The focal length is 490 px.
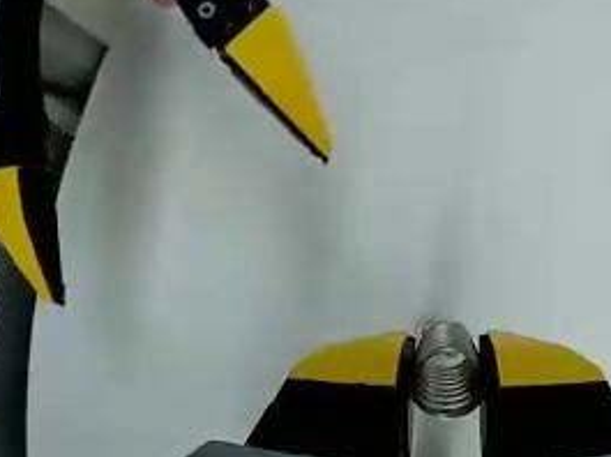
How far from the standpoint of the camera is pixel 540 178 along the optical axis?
0.683ft

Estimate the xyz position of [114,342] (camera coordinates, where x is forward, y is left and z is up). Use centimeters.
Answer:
(22.8, 9.7, -6.0)

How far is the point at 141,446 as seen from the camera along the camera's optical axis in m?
0.22

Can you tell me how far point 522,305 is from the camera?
199mm

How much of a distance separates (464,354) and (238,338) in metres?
0.12

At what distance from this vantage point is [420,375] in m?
0.11

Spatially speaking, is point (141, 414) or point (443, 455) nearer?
point (443, 455)

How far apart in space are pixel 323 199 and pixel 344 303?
4.8cm

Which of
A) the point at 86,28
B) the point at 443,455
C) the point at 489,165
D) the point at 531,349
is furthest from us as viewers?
the point at 86,28

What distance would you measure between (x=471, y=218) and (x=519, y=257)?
29mm

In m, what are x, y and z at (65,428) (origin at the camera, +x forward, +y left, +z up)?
(0.224, 0.133, -0.111)

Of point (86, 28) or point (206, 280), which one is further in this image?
point (86, 28)

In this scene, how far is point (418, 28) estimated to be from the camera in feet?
0.77

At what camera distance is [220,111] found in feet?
0.79

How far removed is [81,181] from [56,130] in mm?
39

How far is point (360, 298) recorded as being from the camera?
0.699 feet

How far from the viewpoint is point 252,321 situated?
0.22 metres

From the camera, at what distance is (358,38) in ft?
0.78

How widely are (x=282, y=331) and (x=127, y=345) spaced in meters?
0.08

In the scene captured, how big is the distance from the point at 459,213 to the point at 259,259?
0.09 meters

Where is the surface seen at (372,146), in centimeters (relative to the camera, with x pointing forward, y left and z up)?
(22.5, -3.1, 3.8)

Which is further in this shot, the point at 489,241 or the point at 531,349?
the point at 489,241

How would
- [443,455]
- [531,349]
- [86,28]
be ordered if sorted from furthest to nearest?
[86,28]
[443,455]
[531,349]
